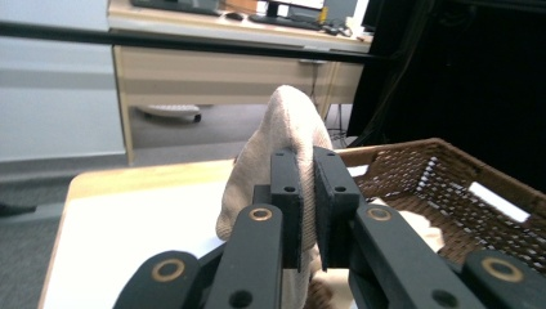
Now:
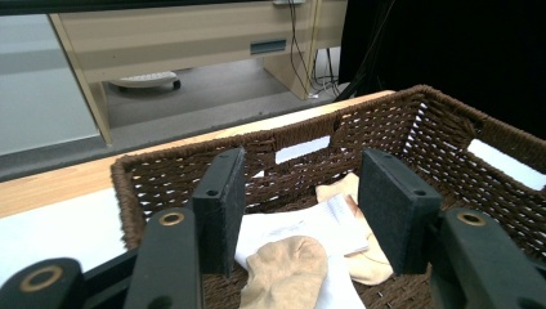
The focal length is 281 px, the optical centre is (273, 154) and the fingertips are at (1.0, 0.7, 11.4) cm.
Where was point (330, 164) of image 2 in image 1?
[365, 187]
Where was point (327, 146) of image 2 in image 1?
[364, 173]
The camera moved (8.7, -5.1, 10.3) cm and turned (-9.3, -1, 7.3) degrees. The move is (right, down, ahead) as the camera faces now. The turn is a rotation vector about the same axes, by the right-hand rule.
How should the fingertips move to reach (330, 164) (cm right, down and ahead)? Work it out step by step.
Same point in image 1: (365, 187)
Lens distortion: small
Corrected for the turn = (365, 187) rotated by (9.3, 1, -7.3) degrees = (371, 129)
Shift in x = 371 − 330 = 41 px
Pixels from centre = 371 − 273 = 98 px
Depth = (focal length × move right − pixels from centre × move ahead) / shift = (281 × 8.7 − 98 × 10.3) / 41 = (2444.7 − 1009.4) / 41 = 1435.3 / 41 = 35.0 cm
Right of the camera = (x − centre x) × depth / focal length = (330 − 273) × 35.0 / 281 = 7.1 cm
Down from the camera = (y − centre y) × depth / focal length = (164 − 154) × 35.0 / 281 = 1.2 cm
Offset = (right, down, depth) − fingertips = (7.1, 1.2, 35.0) − (1.0, 0.7, 11.4) = (6.1, 0.5, 23.6) cm
Would closing now pinch that exact spot? no
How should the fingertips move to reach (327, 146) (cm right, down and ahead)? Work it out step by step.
Same point in image 1: (364, 173)
Lens distortion: small
Corrected for the turn = (364, 173) rotated by (9.3, 1, -7.3) degrees = (369, 115)
Shift in x = 369 − 327 = 42 px
Pixels from centre = 369 − 273 = 96 px
Depth = (focal length × move right − pixels from centre × move ahead) / shift = (281 × 8.7 − 96 × 10.3) / 42 = (2444.7 − 988.8) / 42 = 1455.9 / 42 = 34.7 cm
Right of the camera = (x − centre x) × depth / focal length = (327 − 273) × 34.7 / 281 = 6.7 cm
Down from the camera = (y − centre y) × depth / focal length = (146 − 154) × 34.7 / 281 = -1.0 cm
Offset = (right, down, depth) − fingertips = (6.7, -1.0, 34.7) − (1.0, 0.7, 11.4) = (5.7, -1.7, 23.3) cm
Would closing now pinch that exact spot? no
